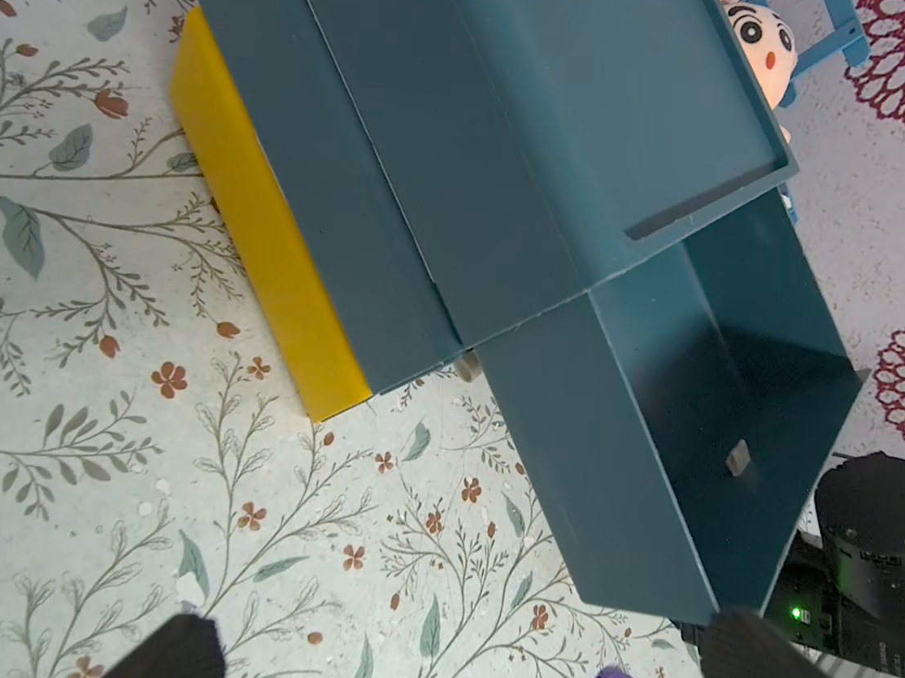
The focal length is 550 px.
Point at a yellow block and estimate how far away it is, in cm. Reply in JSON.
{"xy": [274, 253], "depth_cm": 27.9}
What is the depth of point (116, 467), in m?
0.257
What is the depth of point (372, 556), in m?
0.315
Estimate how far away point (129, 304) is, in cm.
27.9
